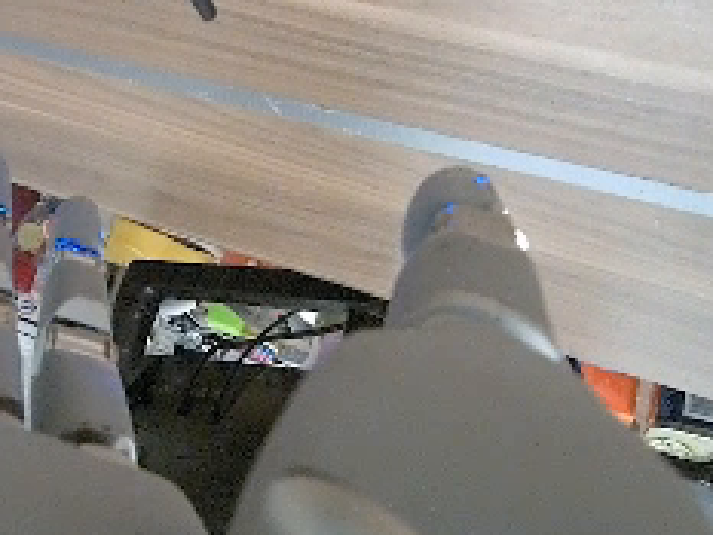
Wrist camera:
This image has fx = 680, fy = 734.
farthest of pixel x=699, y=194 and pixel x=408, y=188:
Pixel x=408, y=188
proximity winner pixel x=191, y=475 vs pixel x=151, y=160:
Pixel x=151, y=160
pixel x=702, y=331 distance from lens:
50.1 cm
